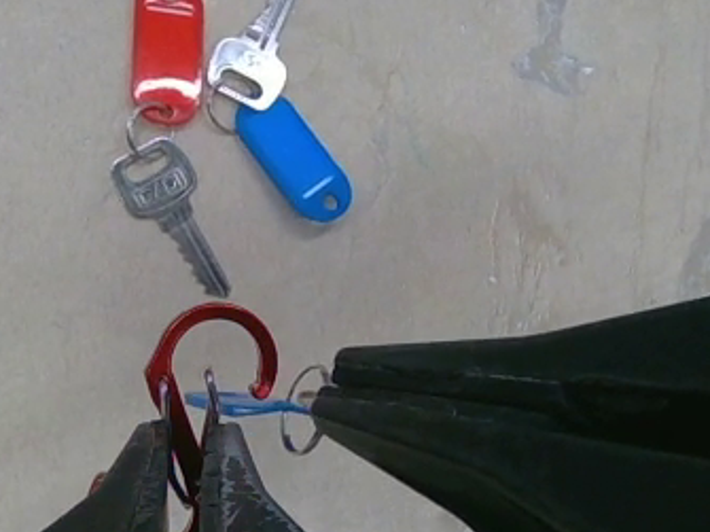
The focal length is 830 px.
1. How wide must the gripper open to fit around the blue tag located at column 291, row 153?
about 0.020m
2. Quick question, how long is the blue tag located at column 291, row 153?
about 0.043m
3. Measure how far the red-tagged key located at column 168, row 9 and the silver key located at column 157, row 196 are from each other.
about 0.059m
